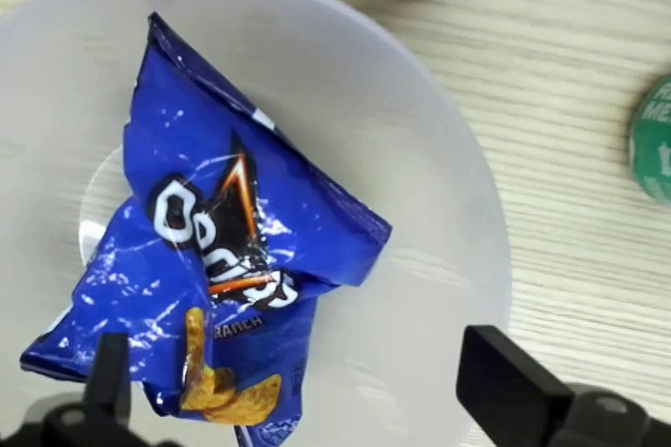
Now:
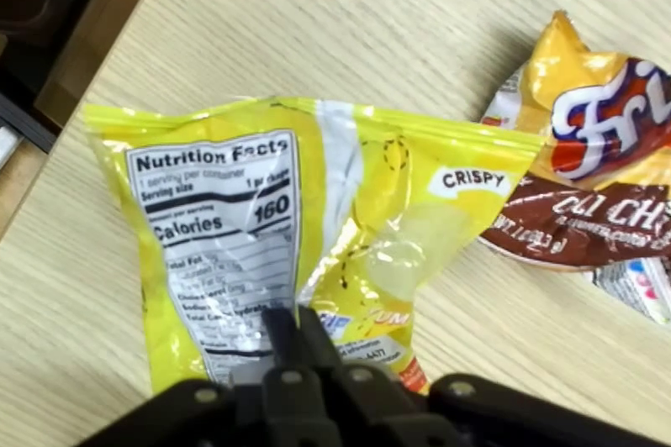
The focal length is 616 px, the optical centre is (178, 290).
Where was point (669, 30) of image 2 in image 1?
out of view
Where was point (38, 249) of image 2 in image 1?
out of view
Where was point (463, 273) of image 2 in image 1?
out of view
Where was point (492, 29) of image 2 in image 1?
out of view
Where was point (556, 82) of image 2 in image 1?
out of view
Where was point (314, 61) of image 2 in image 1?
out of view
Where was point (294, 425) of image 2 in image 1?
on the gripper
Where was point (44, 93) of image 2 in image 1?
out of view
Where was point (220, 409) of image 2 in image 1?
on the gripper
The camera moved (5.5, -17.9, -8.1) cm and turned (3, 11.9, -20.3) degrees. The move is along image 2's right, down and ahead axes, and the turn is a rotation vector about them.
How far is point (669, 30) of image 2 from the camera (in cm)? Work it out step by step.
Match in image 1: out of view, so can't triangulate
Estimated depth ≈ 26.8 cm
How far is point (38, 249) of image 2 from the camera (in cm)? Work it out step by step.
Match in image 1: out of view, so can't triangulate
Estimated depth ≈ 30.0 cm
